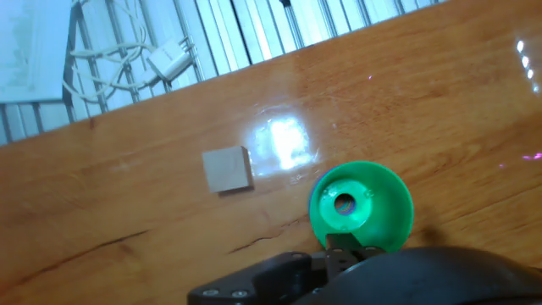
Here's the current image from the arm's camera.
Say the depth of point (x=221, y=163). 17.4in
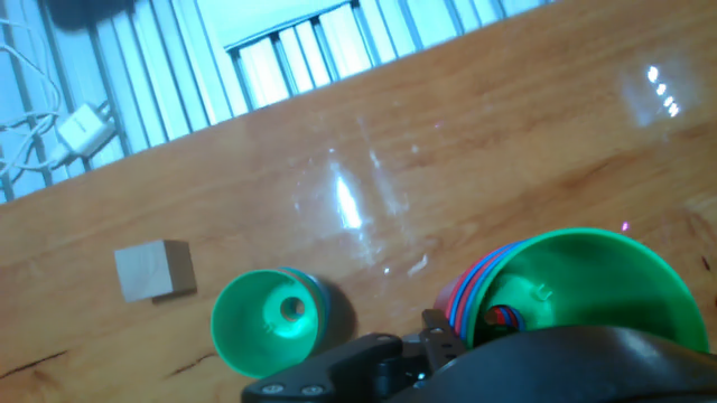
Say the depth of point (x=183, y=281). 18.9in
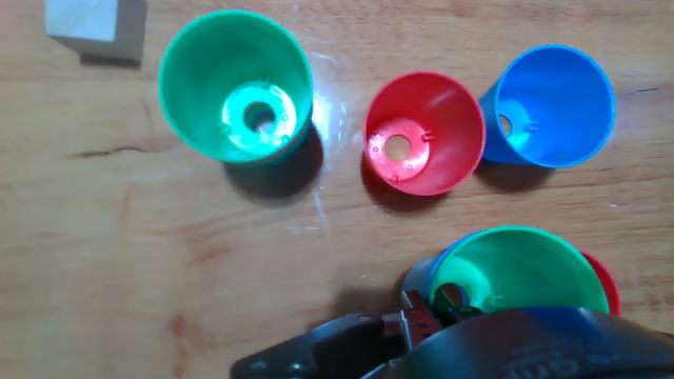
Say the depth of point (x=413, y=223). 15.1in
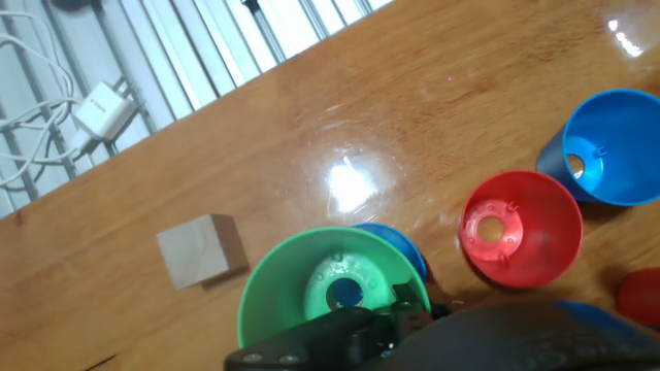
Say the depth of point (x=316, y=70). 16.8in
